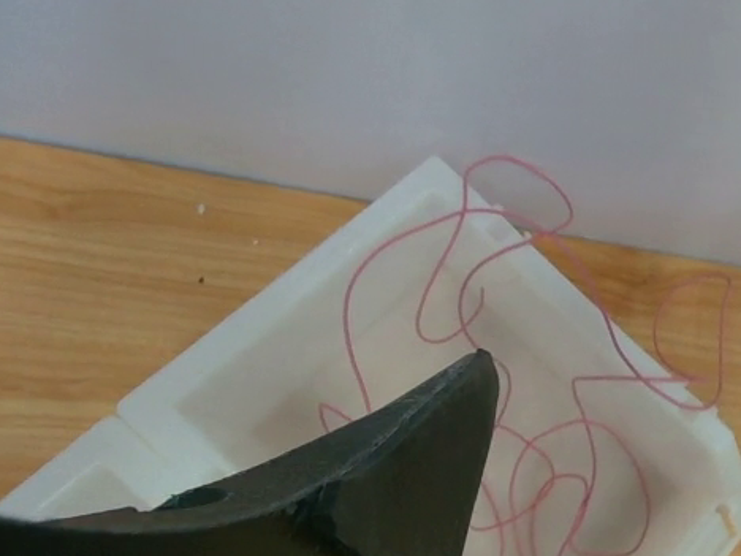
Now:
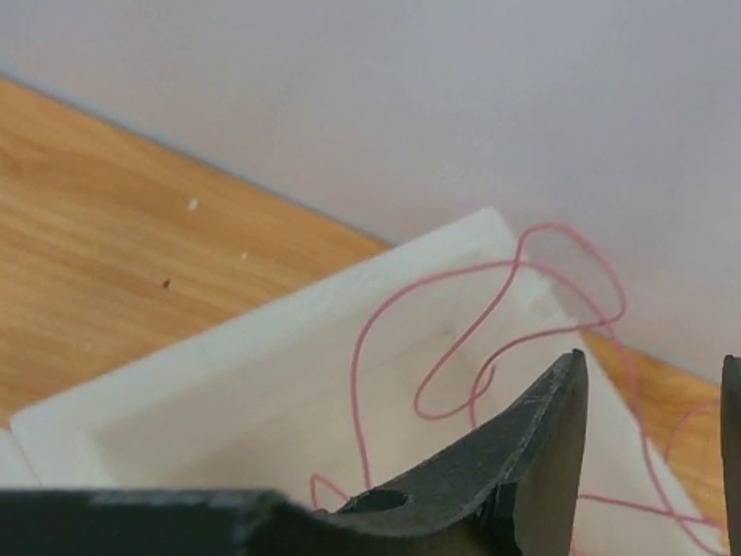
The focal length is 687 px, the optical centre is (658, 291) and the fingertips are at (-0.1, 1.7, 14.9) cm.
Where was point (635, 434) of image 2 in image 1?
[602, 321]
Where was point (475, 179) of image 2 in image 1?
[416, 134]
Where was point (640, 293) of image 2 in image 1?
[588, 196]
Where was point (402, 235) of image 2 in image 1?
[375, 192]
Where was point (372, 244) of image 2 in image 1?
[355, 205]
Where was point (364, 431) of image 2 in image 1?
[361, 373]
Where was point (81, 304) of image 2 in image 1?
[141, 312]
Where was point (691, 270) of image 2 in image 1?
[623, 169]
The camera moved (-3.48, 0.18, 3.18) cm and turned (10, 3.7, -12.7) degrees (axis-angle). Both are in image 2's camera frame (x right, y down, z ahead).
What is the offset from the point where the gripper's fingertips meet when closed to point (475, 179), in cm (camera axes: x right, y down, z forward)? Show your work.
In image 1: (416, 134)
Lens distortion: small
With the camera's turn undone = (416, 134) rotated by (-10, -3.7, 12.7) degrees = (401, 200)
Disparity in x = 401 - 475 = -74 px
Pixels from centre = 401 - 658 = -257 px
Depth = (focal length · move right - pixels from centre · move ahead) / disparity = (687 · (-3.48) - (-257) · 3.18) / (-74) = (-2390.76 - (-817.26)) / (-74) = -1573.5 / (-74) = 21.3 cm
Right of the camera = (x - centre x) · depth / focal length = (475 - 658) · 21.3 / 687 = -5.7 cm
Down from the camera = (y - centre y) · depth / focal length = (179 - 291) · 21.3 / 687 = -3.5 cm
Offset = (right, down, depth) - fingertips = (-5.7, -3.5, 21.3) - (-0.1, 1.7, 14.9) = (-5.6, -5.2, 6.4) cm
Between the fingers? no
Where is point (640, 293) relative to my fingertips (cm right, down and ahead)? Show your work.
In image 1: (588, 196)
Lens distortion: small
With the camera's turn undone = (588, 196) rotated by (-10, -3.7, 12.7) degrees = (553, 297)
Disparity in x = 553 - 640 = -87 px
Pixels from centre = 553 - 658 = -105 px
Depth = (focal length · move right - pixels from centre · move ahead) / disparity = (687 · (-3.48) - (-105) · 3.18) / (-87) = (-2390.76 - (-333.9)) / (-87) = -2056.86 / (-87) = 23.6 cm
Right of the camera = (x - centre x) · depth / focal length = (640 - 658) · 23.6 / 687 = -0.6 cm
Down from the camera = (y - centre y) · depth / focal length = (293 - 291) · 23.6 / 687 = 0.1 cm
Offset = (right, down, depth) - fingertips = (-0.6, 0.1, 23.6) - (-0.1, 1.7, 14.9) = (-0.5, -1.6, 8.7) cm
Between the fingers? no
